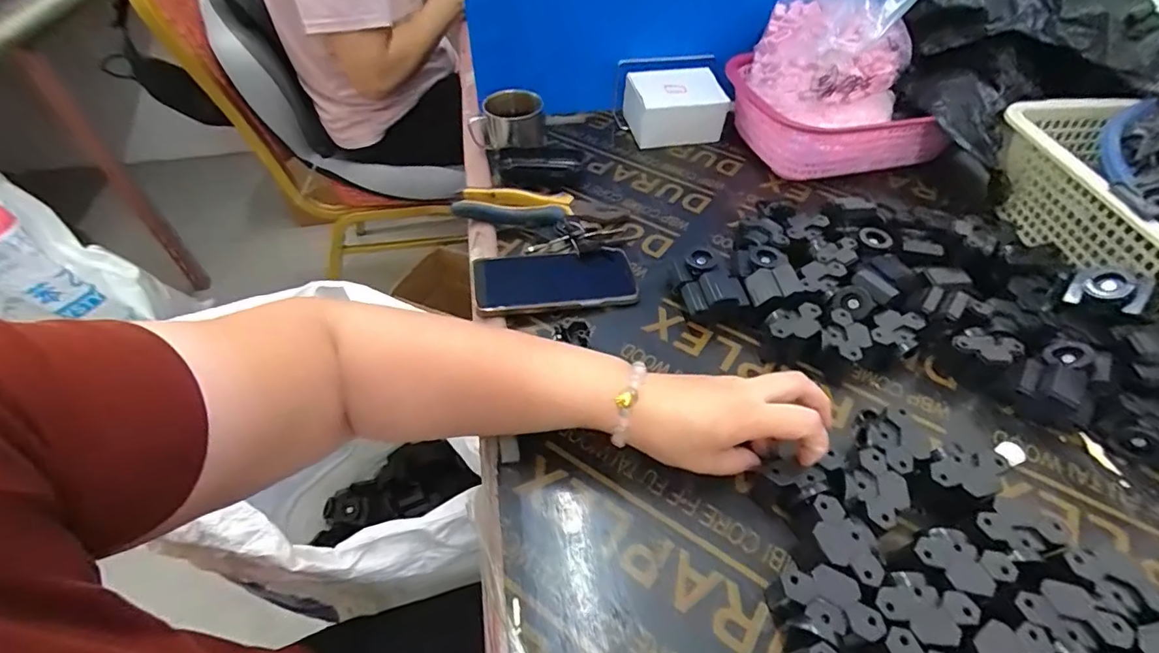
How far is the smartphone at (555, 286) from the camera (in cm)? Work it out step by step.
Edge pixels: (473, 288), (635, 276)
True size across the view ≈ 16.5 cm
Size in the image = sqrt((635 - 473)^2 + (288 - 276)^2) = 162 px
Focal length ≈ 510 px
Distance from the camera = focal length * true size / size in the image = 510 * 16.5 / 162 = 51.9 cm
